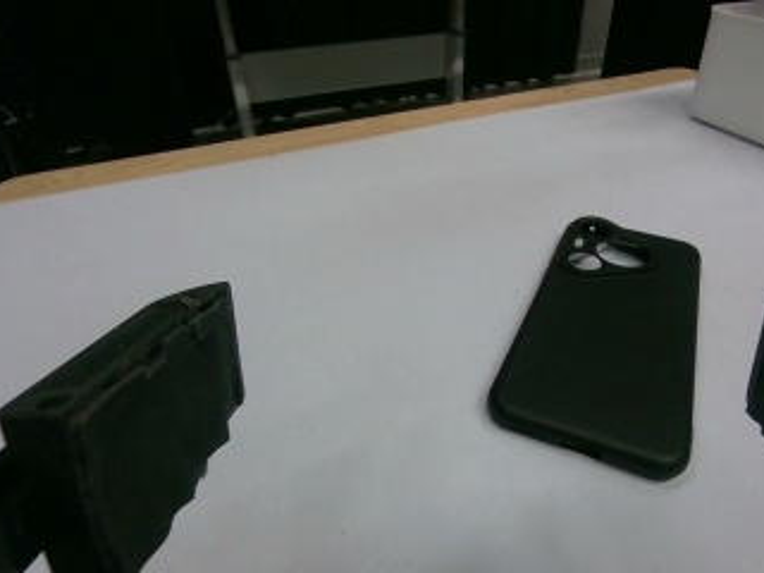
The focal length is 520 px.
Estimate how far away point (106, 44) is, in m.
1.417
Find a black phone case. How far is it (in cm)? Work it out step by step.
Pixel: (602, 347)
Endpoints: (528, 312), (692, 369)
Size in the image = √((692 − 528)² + (369 − 312)²) = 174 px
True size ≈ 7.5 cm
Depth = focal length × true size ÷ size in the image = 520 × 7.5 ÷ 174 = 22.4 cm
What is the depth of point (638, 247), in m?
0.295
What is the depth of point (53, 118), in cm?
161.1
